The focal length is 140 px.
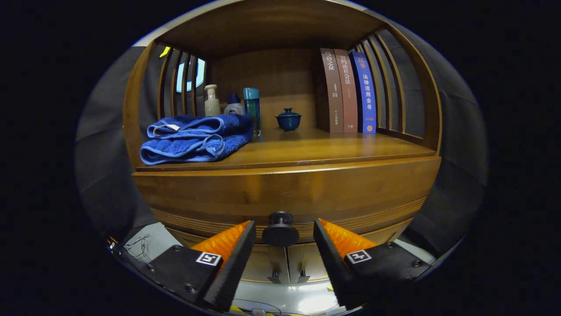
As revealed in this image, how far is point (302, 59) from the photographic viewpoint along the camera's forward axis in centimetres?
37.2

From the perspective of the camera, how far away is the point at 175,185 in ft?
0.472

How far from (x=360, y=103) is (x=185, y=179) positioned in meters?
0.389

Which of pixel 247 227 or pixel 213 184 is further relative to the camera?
pixel 213 184

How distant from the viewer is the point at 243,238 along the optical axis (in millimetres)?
98

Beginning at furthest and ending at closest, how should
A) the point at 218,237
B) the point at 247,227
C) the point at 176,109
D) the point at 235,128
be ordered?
the point at 176,109
the point at 235,128
the point at 247,227
the point at 218,237

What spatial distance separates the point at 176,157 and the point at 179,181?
4.7cm

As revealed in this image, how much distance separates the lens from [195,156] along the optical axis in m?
0.166

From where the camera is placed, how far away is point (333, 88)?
0.278 m

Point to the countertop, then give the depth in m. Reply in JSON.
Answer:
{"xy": [333, 147], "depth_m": 0.195}

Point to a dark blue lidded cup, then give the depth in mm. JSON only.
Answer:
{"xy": [288, 119], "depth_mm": 351}

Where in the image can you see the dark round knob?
(280, 230)

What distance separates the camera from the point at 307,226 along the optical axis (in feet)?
0.515

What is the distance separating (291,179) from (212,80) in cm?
52.9

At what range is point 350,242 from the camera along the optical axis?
0.279ft

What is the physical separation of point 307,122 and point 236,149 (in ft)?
1.089

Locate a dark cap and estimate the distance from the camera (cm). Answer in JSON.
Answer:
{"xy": [234, 98], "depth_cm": 33.9}

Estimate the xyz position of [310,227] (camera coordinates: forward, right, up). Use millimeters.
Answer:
(157, 32, -88)

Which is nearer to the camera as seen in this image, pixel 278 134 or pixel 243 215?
pixel 243 215

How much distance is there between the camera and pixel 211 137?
0.164m

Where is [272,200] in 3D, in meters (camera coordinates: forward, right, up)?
(0.146, -0.012, -0.044)

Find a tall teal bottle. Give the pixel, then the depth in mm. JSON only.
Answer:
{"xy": [252, 109], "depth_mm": 323}

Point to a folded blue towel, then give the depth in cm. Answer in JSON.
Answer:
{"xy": [195, 142], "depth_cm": 16.5}
